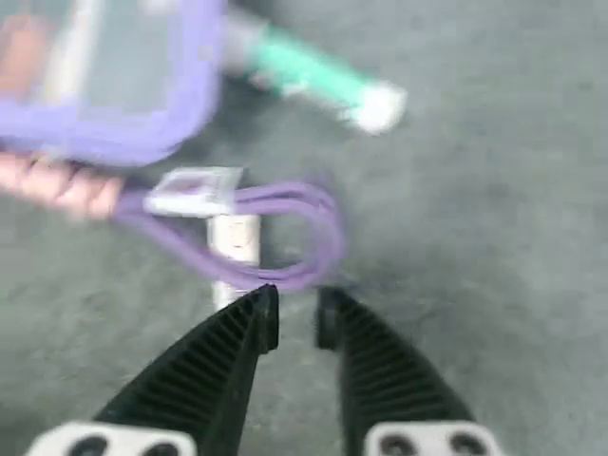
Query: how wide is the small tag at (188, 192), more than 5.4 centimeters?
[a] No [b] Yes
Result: a
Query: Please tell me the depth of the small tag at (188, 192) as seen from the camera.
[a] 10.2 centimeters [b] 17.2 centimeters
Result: b
